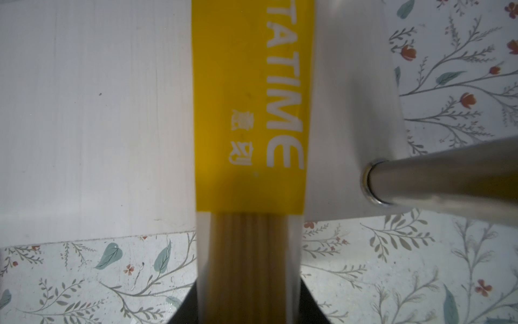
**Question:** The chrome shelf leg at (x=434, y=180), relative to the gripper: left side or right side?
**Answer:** right

